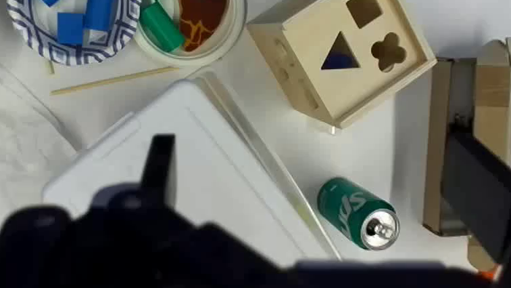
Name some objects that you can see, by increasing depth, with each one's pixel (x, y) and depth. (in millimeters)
blue block: [69, 25]; 599 mm
green soda can: [368, 220]; 610 mm
green cylinder block: [154, 19]; 614 mm

